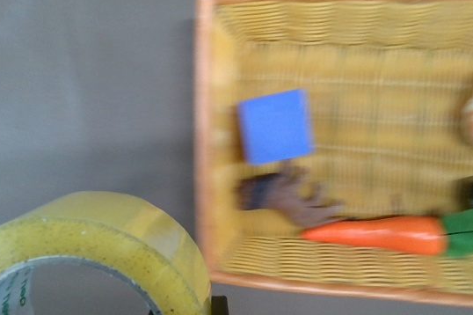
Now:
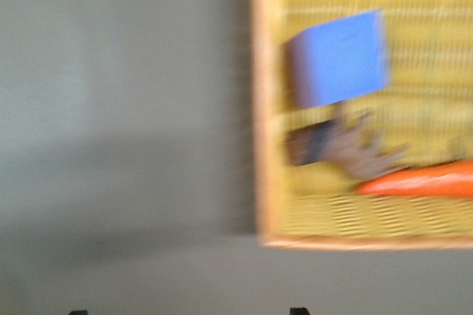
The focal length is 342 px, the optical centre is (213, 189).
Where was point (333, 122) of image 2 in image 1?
[278, 175]
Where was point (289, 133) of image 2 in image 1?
[240, 181]
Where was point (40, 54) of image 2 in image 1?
[41, 104]
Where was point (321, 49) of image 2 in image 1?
[253, 119]
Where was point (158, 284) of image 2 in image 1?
[126, 300]
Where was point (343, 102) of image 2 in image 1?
[290, 158]
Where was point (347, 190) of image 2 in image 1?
[293, 234]
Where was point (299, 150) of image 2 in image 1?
[244, 198]
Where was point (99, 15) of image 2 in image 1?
[88, 76]
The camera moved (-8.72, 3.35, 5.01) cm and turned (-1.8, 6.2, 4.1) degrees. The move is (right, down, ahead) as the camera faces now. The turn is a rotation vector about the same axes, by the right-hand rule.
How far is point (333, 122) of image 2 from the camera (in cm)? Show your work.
Match in image 1: (278, 175)
Lens distortion: small
With the camera's turn undone = (278, 175) rotated by (1.8, -6.2, -4.1) degrees = (239, 161)
Disparity in x = 239 - 333 = -94 px
Pixels from centre = 239 - 213 = 26 px
Depth = (focal length * move right - pixels from centre * move ahead) / disparity = (342 * (-8.72) - 26 * 5.01) / (-94) = (-2982.24 - 130.26) / (-94) = -3112.5 / (-94) = 33.1 cm
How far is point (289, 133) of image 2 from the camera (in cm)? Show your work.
Match in image 1: (240, 181)
Lens distortion: small
With the camera's turn undone = (240, 181) rotated by (1.8, -6.2, -4.1) degrees = (202, 170)
Disparity in x = 202 - 289 = -87 px
Pixels from centre = 202 - 213 = -11 px
Depth = (focal length * move right - pixels from centre * move ahead) / disparity = (342 * (-8.72) - (-11) * 5.01) / (-87) = (-2982.24 - (-55.11)) / (-87) = -2927.13 / (-87) = 33.6 cm
